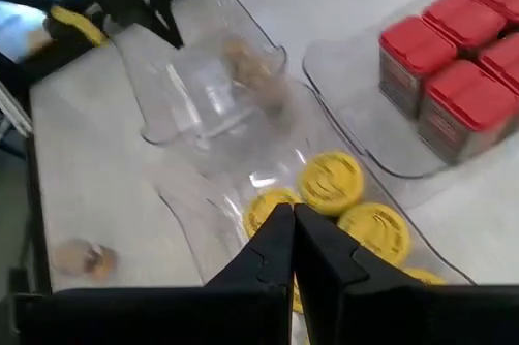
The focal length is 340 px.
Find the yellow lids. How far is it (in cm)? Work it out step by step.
Position in the image: (330, 180)
Endpoints: (314, 156), (348, 208)
Apparent size = √((348 - 314)² + (208 - 156)²) = 62 px
Real size ≈ 5.0 cm
Distance = focal length · real size / apparent size = 340 · 5.0 / 62 = 27.4 cm
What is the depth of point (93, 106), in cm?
54.4
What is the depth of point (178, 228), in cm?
40.3
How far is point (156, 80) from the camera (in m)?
0.53
